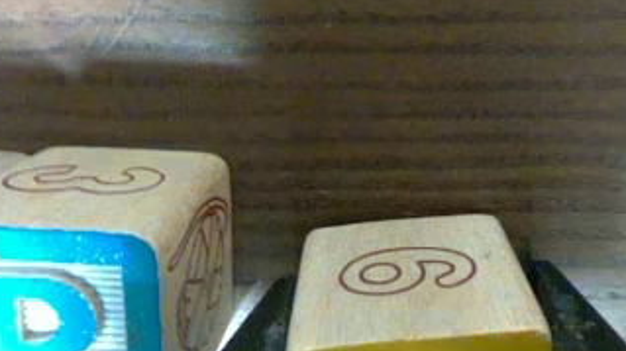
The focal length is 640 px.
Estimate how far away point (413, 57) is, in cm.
9.6
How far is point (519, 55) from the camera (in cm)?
9.6
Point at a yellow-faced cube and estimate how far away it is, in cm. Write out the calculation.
Pixel: (417, 332)
Edges: (289, 333), (548, 333)
Span in pixels = 548 - 289 = 259 px
Physical span ≈ 3.0 cm
Distance = focal length * physical span / span in pixels = 640 * 3.0 / 259 = 7.4 cm
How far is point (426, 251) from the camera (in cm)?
8.9
